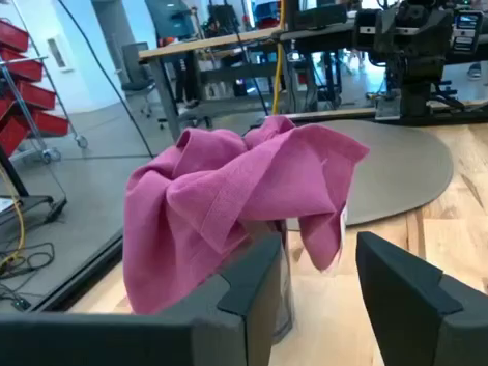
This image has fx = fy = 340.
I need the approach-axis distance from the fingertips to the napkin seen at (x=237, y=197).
Approx. 7.0 cm
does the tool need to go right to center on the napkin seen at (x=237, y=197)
No
